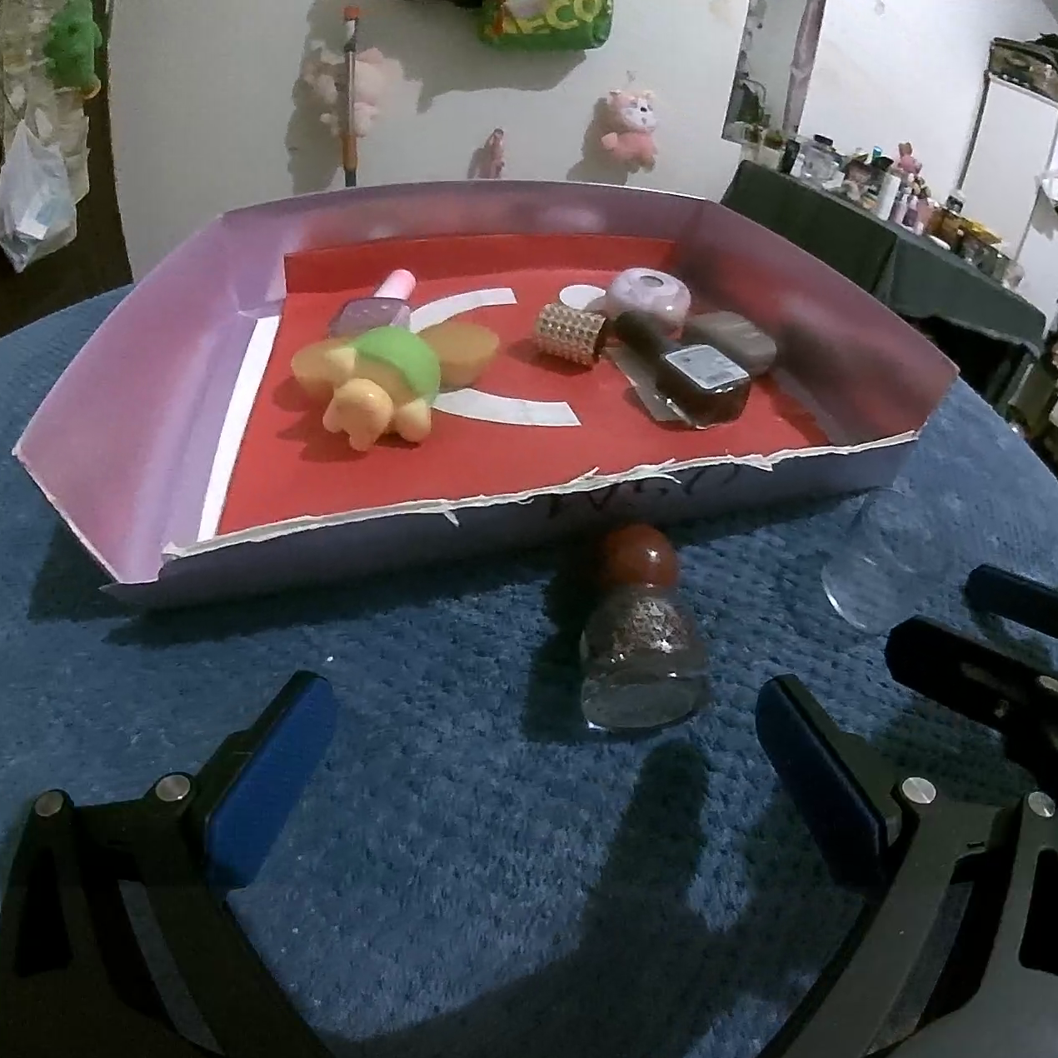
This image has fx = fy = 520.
Find the true width of the red ball stopper at [639, 558]. (in cm) Roughly is fine.
2 centimeters

Ranking the red ball stopper at [639, 558] and the dark bottle at [698, 380] by distance from the camera, which comes out farther?
the dark bottle

Given the dark cluttered side table at [923, 259] and the purple cardboard tray at [132, 401], return the one closer to the camera.
the purple cardboard tray

